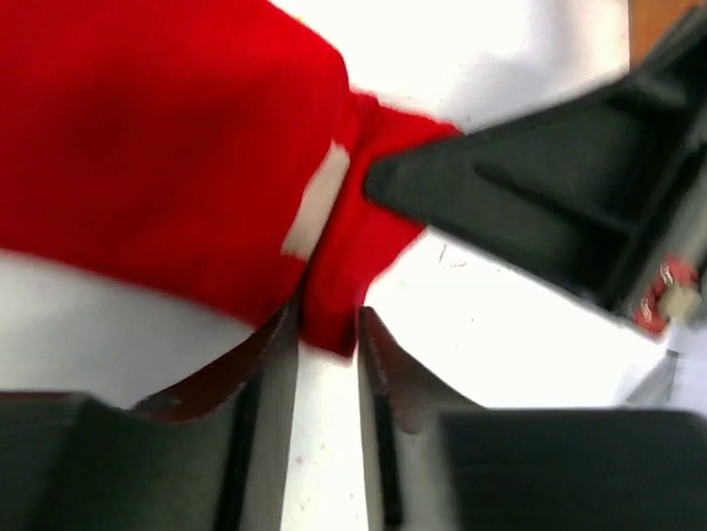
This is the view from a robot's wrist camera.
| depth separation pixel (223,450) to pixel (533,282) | 23.0 centimetres |
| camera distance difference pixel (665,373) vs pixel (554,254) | 48.3 centimetres |
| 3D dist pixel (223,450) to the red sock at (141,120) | 8.5 centimetres |
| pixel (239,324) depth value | 15.0 centimetres |
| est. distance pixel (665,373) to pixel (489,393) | 47.8 centimetres |
